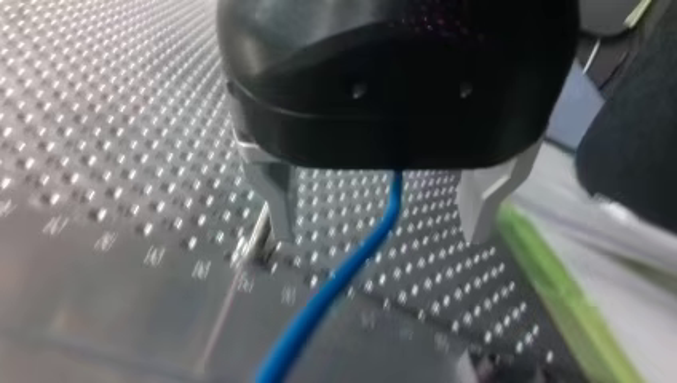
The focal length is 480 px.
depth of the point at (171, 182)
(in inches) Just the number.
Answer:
10.1
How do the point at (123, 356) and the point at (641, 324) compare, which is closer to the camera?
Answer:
point at (123, 356)
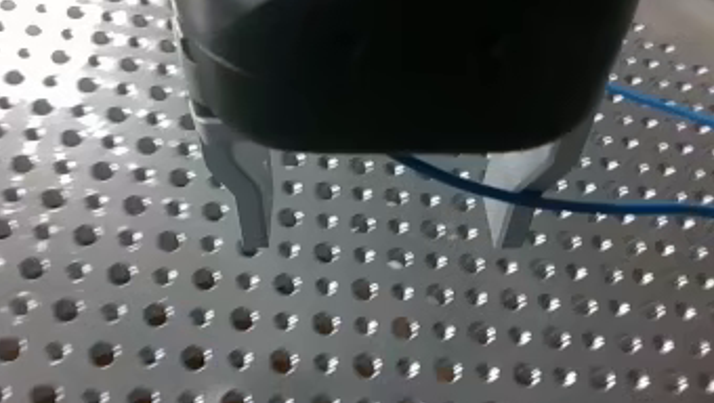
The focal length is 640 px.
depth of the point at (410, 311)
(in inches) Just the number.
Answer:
9.0
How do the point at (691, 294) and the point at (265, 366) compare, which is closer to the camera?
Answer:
point at (265, 366)
